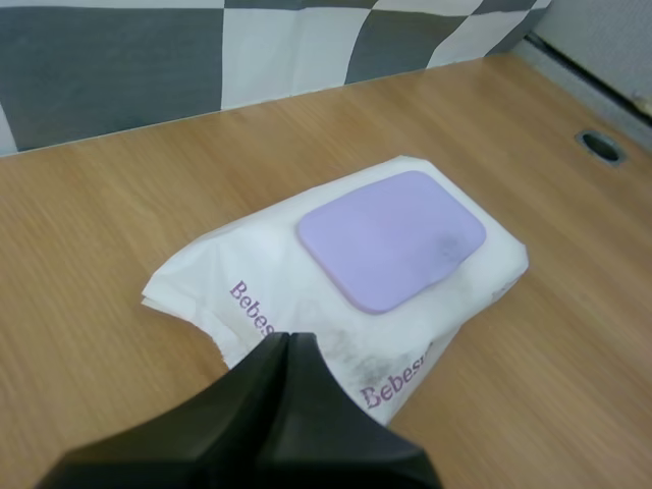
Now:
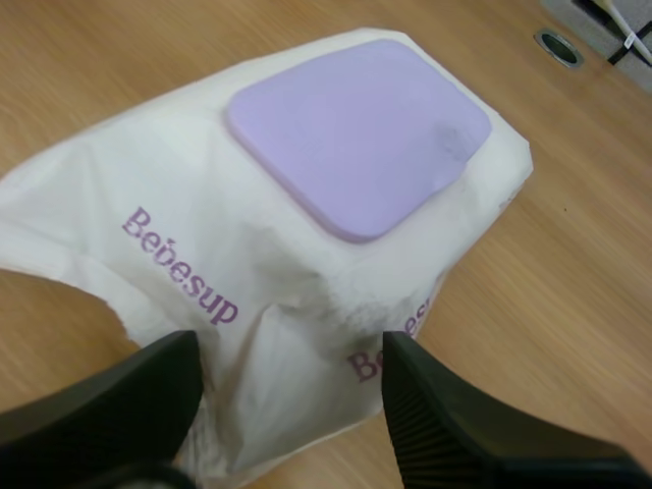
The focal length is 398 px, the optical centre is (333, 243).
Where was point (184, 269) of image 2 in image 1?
[263, 320]
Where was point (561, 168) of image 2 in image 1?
[587, 260]
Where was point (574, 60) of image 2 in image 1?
[615, 158]
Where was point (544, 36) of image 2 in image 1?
[585, 136]
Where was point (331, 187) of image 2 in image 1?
[357, 278]
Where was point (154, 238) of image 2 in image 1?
[247, 300]
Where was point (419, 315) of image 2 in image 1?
[414, 367]
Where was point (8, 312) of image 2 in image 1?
[153, 339]
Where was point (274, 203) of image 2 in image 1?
[321, 285]
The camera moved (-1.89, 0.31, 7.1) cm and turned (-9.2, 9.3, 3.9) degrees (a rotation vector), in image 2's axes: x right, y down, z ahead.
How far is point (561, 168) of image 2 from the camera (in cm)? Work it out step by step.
Same point in image 1: (587, 260)
Lens distortion: small
Without the rotation = (587, 260) rotated by (9.2, -9.3, -3.9) degrees = (504, 183)
Parallax in x = 504 - 561 = -57 px
Pixels from centre = 504 - 333 = 171 px
Depth = (focal length * move right - pixels from centre * move ahead) / parallax = (398 * (-1.89) - 171 * 7.1) / (-57) = (-752.22 - 1214.1) / (-57) = -1966.32 / (-57) = 34.5 cm
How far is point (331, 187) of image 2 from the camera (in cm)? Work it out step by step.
Same point in image 1: (357, 278)
Lens distortion: small
Without the rotation = (357, 278) rotated by (9.2, -9.3, -3.9) degrees = (292, 214)
Parallax in x = 292 - 331 = -39 px
Pixels from centre = 292 - 333 = -41 px
Depth = (focal length * move right - pixels from centre * move ahead) / parallax = (398 * (-1.89) - (-41) * 7.1) / (-39) = (-752.22 - (-291.1)) / (-39) = -461.12 / (-39) = 11.8 cm
